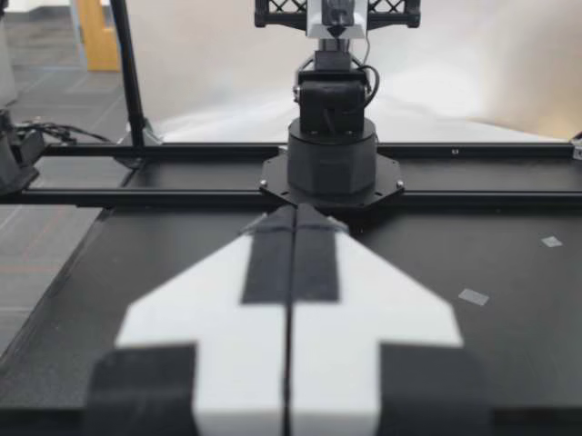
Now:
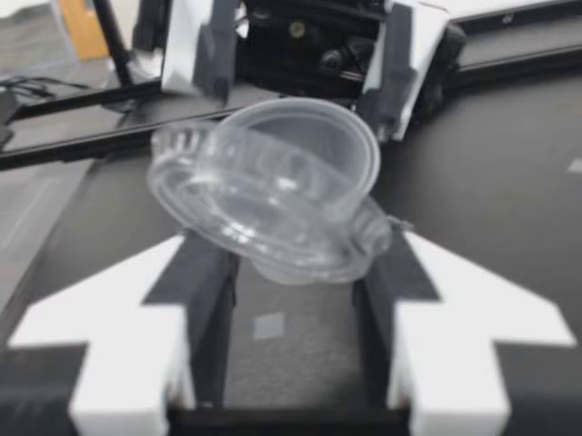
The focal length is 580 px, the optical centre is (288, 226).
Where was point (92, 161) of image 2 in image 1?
[101, 210]
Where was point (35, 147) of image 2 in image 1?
[56, 190]
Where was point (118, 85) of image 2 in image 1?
[131, 144]
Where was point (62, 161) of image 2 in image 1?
[76, 205]
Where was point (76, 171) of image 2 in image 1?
[87, 216]
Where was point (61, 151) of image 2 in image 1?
[79, 197]
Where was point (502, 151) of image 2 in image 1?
[414, 270]
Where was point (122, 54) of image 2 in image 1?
[140, 120]
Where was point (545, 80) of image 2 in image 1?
[465, 214]
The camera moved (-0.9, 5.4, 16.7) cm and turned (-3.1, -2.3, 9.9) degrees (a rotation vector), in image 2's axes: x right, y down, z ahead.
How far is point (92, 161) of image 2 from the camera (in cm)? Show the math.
In image 1: (101, 210)
Lens distortion: small
With the camera's turn undone = (101, 210) rotated by (3.1, 2.3, -9.9) degrees = (123, 209)
Shift in y = 209 − 161 = 48 px
Pixels from centre = 209 − 226 = -17 px
Depth = (focal length × move down − pixels from centre × move ahead) / shift = (580 × 5.4 − (-17) × 16.7) / 48 = (3132 − (-283.9)) / 48 = 3415.9 / 48 = 71.2 cm
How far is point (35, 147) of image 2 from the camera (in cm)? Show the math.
In image 1: (56, 190)
Lens distortion: small
With the camera's turn undone = (56, 190) rotated by (3.1, 2.3, -9.9) degrees = (76, 197)
Shift in y = 197 − 147 = 50 px
Pixels from centre = 197 − 226 = -29 px
Depth = (focal length × move down − pixels from centre × move ahead) / shift = (580 × 5.4 − (-29) × 16.7) / 50 = (3132 − (-484.3)) / 50 = 3616.3 / 50 = 72.3 cm
